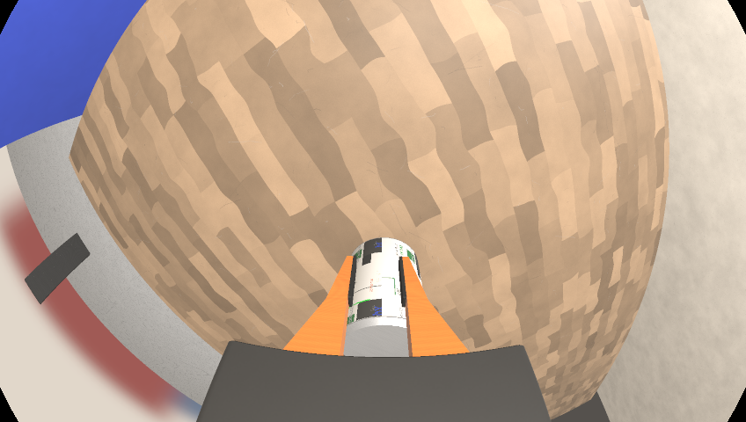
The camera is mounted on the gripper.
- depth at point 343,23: 17.1 centimetres
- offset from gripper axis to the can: 0.1 centimetres right; 4.8 centimetres down
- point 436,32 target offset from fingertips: 4.7 centimetres right; 14.2 centimetres up; 10.7 centimetres forward
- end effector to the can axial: 1.1 centimetres
